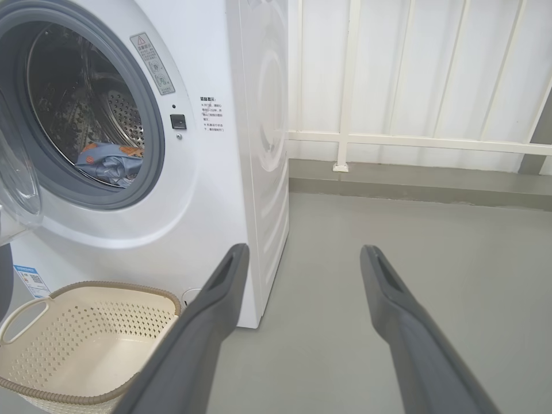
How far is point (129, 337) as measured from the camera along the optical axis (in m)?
0.663

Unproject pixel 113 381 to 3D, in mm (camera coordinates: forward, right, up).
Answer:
(568, -337, -360)

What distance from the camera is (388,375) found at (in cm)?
53.9

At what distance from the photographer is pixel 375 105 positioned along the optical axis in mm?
1328

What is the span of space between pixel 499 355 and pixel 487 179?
3.214 ft

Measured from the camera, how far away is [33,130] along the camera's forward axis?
59.9cm

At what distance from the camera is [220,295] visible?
78mm

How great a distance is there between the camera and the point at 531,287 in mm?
735

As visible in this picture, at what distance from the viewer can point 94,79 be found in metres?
0.848

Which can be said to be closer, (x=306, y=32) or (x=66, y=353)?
(x=66, y=353)

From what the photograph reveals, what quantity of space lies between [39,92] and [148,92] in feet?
1.248

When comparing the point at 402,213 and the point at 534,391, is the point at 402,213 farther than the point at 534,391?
Yes

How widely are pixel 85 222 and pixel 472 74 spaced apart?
1466mm

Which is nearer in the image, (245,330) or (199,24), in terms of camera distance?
(199,24)

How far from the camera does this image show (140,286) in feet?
2.039

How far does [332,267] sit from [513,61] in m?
1.123

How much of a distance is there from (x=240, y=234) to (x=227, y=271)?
1.409 ft

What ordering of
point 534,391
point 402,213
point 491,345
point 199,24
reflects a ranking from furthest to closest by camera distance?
point 402,213 > point 491,345 > point 534,391 > point 199,24

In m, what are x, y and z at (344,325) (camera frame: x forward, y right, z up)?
(0.659, 0.165, -0.289)

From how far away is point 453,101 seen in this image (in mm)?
1221

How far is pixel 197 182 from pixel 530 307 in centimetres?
88.1

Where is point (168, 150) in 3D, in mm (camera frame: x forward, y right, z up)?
(494, -181, 94)

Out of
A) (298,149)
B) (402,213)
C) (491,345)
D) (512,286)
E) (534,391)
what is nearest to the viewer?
(534,391)
